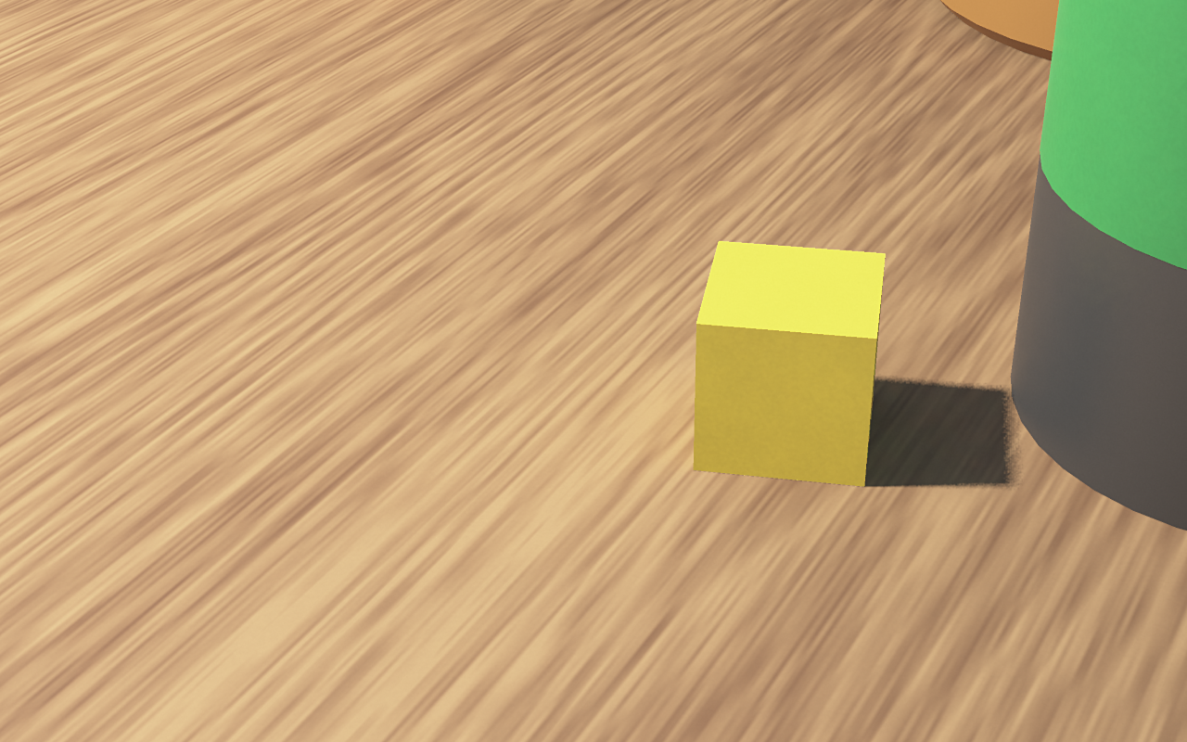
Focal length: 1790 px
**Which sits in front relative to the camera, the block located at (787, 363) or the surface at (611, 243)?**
the block located at (787, 363)

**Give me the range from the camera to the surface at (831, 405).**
I'd say 25.7 centimeters.

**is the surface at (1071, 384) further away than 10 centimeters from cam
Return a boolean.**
true

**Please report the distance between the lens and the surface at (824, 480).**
It's roughly 26.4 centimeters from the lens.

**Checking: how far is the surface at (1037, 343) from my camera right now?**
About 26.8 centimeters from the camera.

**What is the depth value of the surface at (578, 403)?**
That's 28.3 centimeters.

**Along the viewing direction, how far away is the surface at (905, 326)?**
Looks like 30.2 centimeters.

